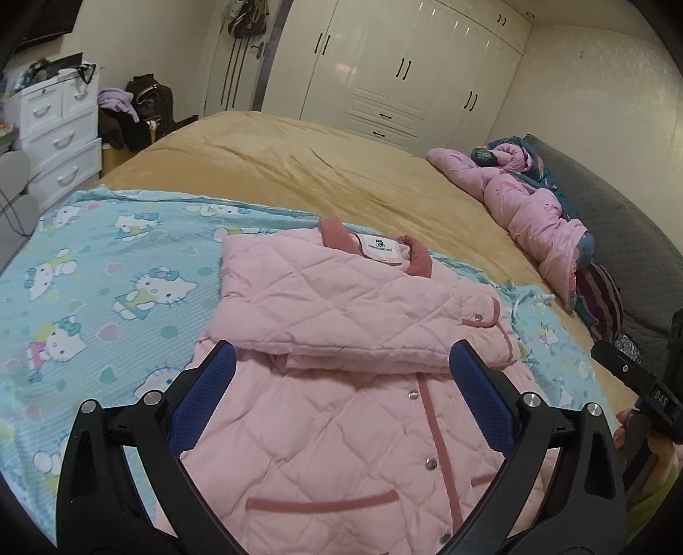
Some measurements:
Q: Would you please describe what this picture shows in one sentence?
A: A partly folded pink quilted jacket lies on a bed over a light blue cartoon-print cloth, with two dark gripper fingers in the foreground and white cabinets in the background.
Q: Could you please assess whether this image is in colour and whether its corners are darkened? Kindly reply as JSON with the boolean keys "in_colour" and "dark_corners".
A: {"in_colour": true, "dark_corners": true}
Q: Is the pink jacket at [342, 308] farther from the camera than point [501, 235], or is it the other way around?
A: Point [501, 235].
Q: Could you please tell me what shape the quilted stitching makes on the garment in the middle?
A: Diamond shapes.
Q: the depth at point [203, 71]? No need to be exact. Don't use digits.
A: Two hundred twelve centimetres.
Q: Please give distance of point [328, 58] from the pink jacket at [342, 308]. No need to be exact. Don't use digits.
A: Two hundred fifty-five centimetres.
Q: Compared with point [171, 78], is point [188, 116] farther from the camera?
A: Yes.
